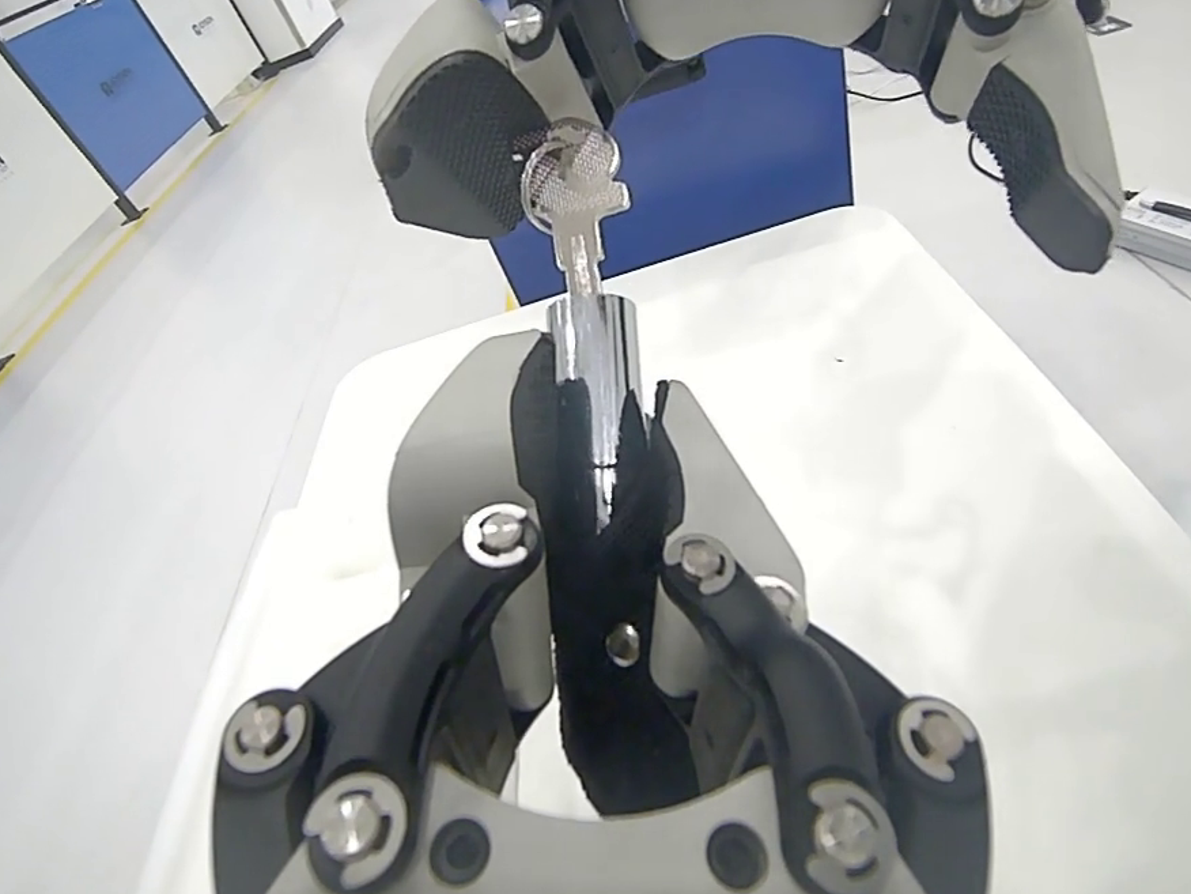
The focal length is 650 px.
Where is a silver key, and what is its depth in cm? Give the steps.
Position in the image: (570, 191)
Edge pixels: (521, 190), (608, 217)
Span in pixels = sqrt((608 - 521)^2 + (217 - 190)^2) = 91 px
Physical span: about 2.1 cm
Distance from the camera = focal length * physical span / span in pixels = 650 * 2.1 / 91 = 15.0 cm
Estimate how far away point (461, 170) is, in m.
0.146
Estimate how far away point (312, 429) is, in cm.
172.0
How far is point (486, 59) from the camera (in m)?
0.131
